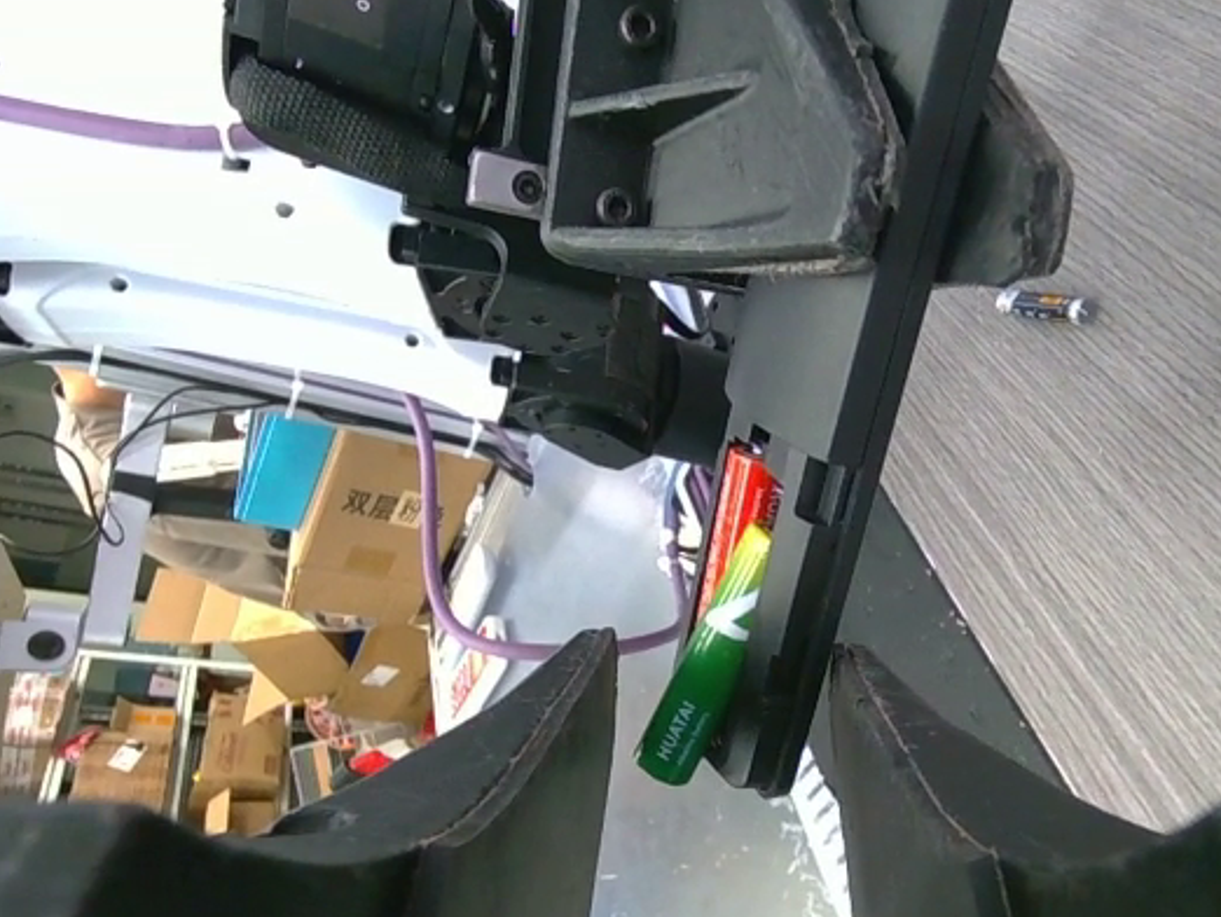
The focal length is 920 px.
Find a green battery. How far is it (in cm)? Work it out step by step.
Location: (695, 700)
Opposite edges: (657, 779), (771, 546)
Size in the image = √((771 − 657)² + (779 − 546)²) = 259 px
Physical size ≈ 4.0 cm
Depth = focal length × physical size / size in the image = 920 × 4.0 / 259 = 14.2 cm
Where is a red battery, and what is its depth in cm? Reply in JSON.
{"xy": [747, 501], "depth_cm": 14.1}
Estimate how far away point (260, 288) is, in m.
0.33
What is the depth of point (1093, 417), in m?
0.32
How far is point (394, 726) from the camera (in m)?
3.03
